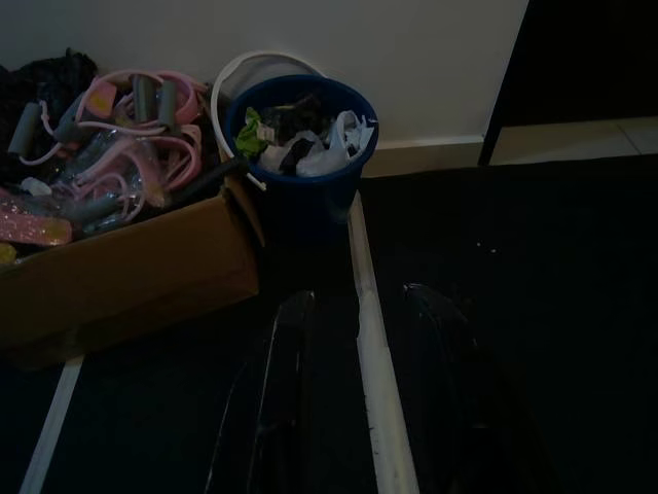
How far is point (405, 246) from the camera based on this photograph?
1.018 m

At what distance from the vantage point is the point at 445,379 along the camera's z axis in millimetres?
74

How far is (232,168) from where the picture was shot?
724 millimetres

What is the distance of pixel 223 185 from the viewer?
0.717 m

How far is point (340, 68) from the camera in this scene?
93.4 cm

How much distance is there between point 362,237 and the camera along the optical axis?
103.9cm

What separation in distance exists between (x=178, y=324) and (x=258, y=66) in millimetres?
580

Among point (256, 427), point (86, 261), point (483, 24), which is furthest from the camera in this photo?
point (483, 24)

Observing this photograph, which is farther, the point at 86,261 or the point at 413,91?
the point at 413,91

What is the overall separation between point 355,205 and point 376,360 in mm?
415

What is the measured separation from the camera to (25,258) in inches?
24.69

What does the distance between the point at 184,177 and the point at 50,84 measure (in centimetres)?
33.9

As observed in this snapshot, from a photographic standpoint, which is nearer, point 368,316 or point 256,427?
point 256,427

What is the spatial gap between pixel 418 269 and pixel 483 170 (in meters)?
0.382

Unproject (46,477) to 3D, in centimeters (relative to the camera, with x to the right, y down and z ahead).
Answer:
(-50.7, 42.5, 77.0)

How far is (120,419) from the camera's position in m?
0.816

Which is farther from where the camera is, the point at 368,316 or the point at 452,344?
the point at 368,316

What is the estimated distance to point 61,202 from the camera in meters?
0.694

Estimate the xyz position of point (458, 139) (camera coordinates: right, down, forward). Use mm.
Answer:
(334, -261, 1109)

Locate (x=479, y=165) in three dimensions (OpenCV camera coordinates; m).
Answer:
(0.412, -0.206, 1.172)

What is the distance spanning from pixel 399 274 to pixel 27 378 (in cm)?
81.7

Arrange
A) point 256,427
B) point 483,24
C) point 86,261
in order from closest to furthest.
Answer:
point 256,427
point 86,261
point 483,24

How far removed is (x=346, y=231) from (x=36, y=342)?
0.677 m
